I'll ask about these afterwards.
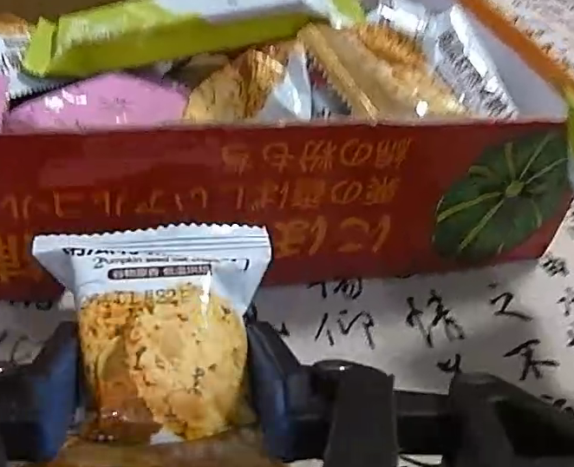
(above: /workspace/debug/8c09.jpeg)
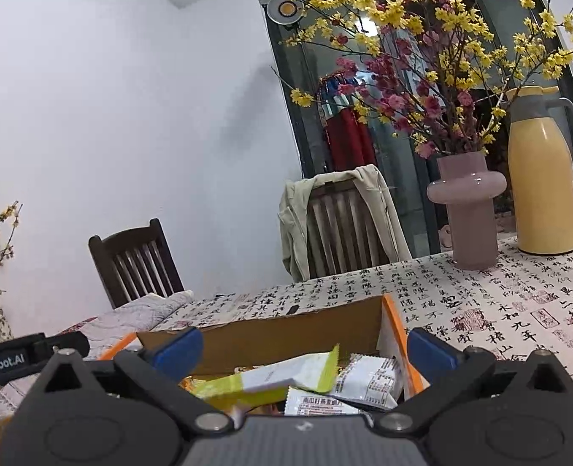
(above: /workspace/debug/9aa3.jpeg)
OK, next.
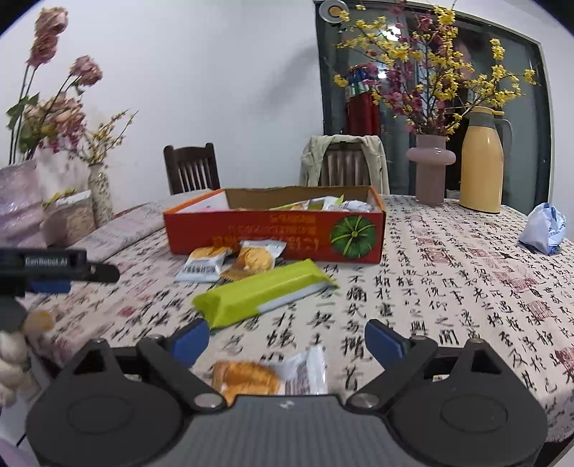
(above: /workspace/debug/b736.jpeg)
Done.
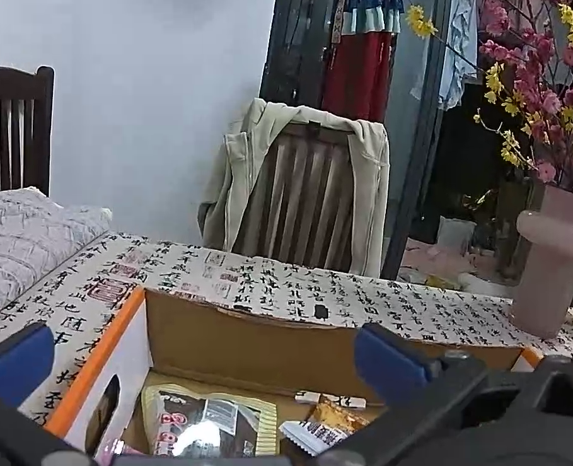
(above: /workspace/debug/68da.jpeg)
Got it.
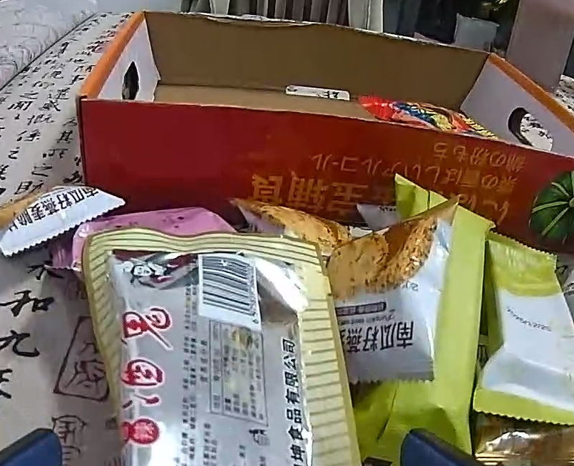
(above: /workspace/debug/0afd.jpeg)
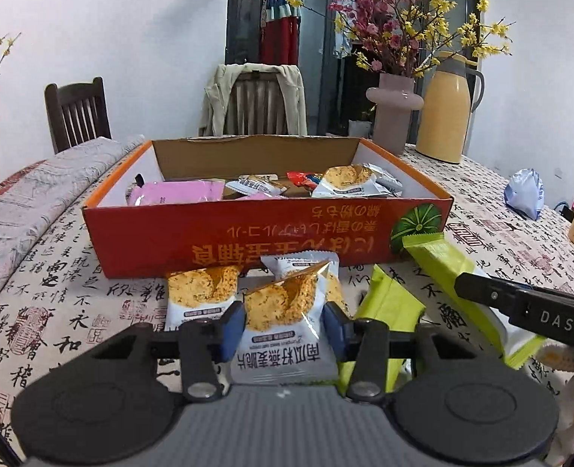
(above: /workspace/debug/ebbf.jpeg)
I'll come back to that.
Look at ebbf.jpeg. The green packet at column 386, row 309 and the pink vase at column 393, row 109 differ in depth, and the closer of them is the green packet.
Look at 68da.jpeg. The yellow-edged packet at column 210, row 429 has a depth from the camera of 26.7 cm.
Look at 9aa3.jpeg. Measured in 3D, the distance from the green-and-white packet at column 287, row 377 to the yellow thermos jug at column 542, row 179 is 52.5 cm.
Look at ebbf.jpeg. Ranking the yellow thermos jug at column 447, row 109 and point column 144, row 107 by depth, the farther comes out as point column 144, row 107.
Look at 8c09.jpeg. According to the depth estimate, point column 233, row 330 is 13.7 cm from the camera.
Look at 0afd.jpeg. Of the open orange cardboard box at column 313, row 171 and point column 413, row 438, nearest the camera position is point column 413, row 438.
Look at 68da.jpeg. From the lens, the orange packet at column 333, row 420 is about 31.3 cm away.
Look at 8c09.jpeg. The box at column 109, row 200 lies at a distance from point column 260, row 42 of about 13.1 cm.
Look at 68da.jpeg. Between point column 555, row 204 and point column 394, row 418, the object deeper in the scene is point column 555, row 204.
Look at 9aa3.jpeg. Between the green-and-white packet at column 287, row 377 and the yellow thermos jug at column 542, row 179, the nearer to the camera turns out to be the green-and-white packet.
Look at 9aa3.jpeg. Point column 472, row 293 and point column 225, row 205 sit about 167.8 cm from each other.
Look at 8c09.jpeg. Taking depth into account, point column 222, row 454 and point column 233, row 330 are 2.8 cm apart.
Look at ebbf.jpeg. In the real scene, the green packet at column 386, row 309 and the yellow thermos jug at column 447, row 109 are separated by 66.7 cm, point to point.
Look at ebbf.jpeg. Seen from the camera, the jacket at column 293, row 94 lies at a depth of 129.8 cm.
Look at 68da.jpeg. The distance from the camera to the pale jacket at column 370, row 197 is 138.2 cm.
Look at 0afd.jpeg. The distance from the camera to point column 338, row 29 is 44.7 cm.
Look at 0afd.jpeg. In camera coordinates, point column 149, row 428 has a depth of 11.9 cm.
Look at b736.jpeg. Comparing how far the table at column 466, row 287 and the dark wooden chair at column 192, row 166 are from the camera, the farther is the dark wooden chair.
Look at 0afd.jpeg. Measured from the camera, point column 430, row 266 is 19.4 cm away.
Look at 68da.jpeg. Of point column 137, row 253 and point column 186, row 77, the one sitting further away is point column 186, row 77.
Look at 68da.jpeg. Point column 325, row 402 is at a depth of 33.3 cm.
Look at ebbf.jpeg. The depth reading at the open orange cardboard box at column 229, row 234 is 20.7 cm.
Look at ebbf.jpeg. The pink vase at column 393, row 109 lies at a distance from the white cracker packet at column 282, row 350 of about 65.4 cm.
